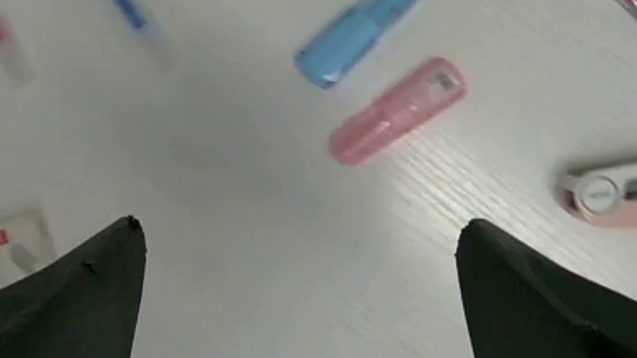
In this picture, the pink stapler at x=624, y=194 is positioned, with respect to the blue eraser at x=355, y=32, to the right.
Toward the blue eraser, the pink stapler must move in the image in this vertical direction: up.
